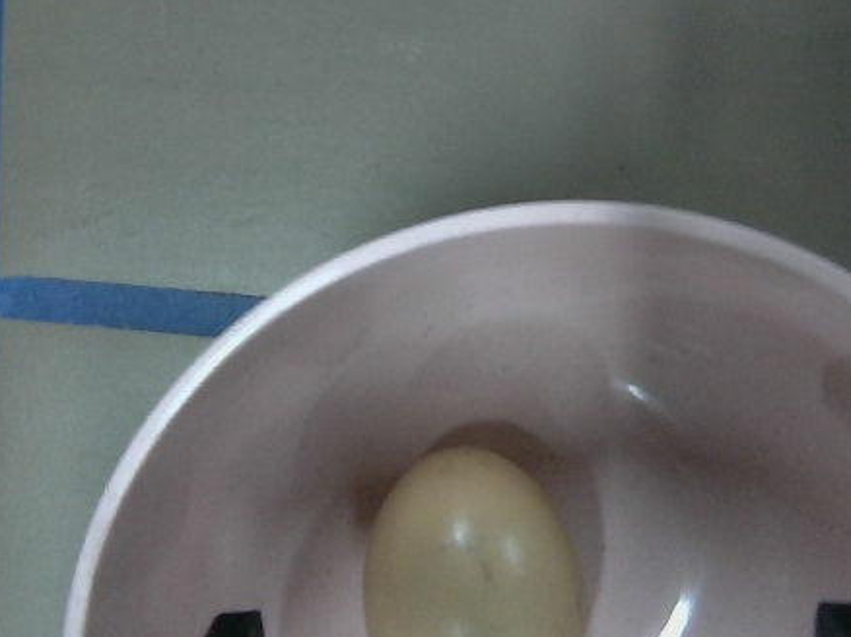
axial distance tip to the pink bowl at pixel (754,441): 17 mm
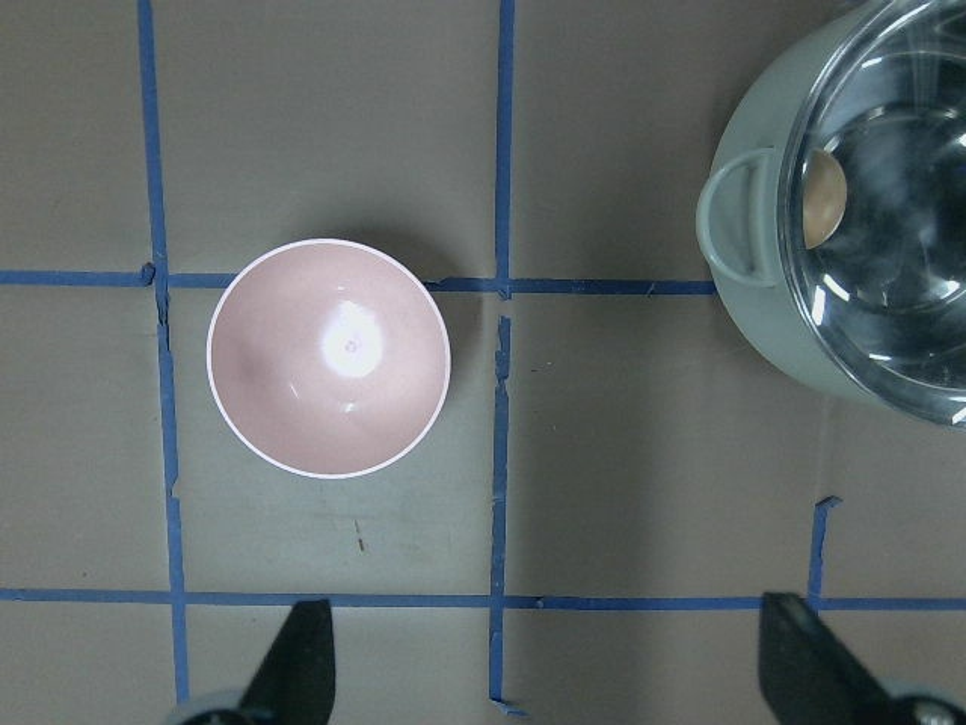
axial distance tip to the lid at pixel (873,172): 302 mm
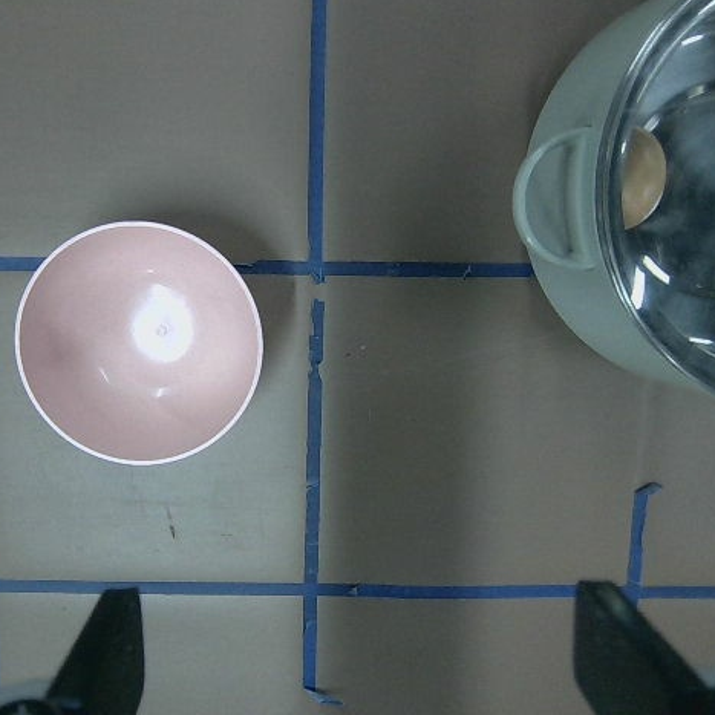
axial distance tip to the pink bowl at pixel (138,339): 332 mm
